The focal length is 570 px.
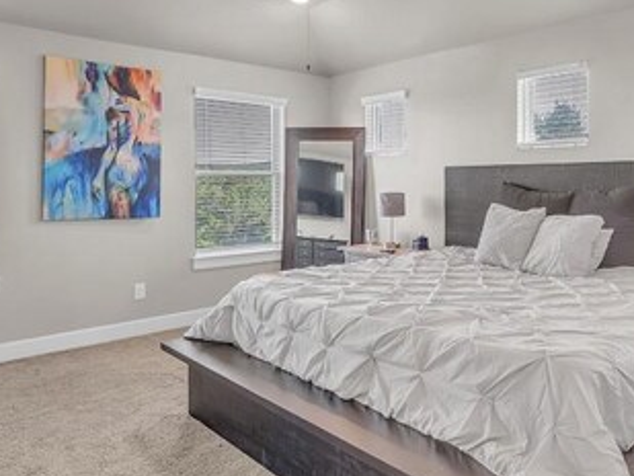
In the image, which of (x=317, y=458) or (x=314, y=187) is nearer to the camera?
(x=317, y=458)

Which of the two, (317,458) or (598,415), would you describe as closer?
(598,415)

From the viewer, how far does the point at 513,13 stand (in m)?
4.09

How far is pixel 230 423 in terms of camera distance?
3.07 metres

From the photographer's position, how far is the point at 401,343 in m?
2.25

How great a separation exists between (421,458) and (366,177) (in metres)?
4.23

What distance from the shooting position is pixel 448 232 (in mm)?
4981

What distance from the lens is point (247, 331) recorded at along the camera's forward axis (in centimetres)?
315

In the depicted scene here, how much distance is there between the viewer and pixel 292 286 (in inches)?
125

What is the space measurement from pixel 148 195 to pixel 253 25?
1.74 metres

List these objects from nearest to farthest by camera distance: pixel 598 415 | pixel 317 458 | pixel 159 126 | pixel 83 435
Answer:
pixel 598 415
pixel 317 458
pixel 83 435
pixel 159 126

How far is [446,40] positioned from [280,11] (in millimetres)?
1481

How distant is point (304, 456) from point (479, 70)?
3.50 metres

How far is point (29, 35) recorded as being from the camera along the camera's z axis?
473cm

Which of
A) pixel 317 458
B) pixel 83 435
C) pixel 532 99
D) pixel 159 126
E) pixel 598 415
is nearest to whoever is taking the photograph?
pixel 598 415

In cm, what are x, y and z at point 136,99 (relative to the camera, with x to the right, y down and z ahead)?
(-147, -119, 518)

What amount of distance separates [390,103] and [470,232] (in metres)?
1.68

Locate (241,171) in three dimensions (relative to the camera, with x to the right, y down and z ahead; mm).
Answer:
(-699, -676, 5926)

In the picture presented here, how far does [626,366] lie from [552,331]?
0.30 metres

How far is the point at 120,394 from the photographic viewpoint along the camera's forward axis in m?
3.93

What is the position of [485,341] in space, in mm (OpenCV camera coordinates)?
(606, 368, 1994)

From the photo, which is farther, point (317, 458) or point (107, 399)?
point (107, 399)

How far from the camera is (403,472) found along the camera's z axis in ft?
6.20
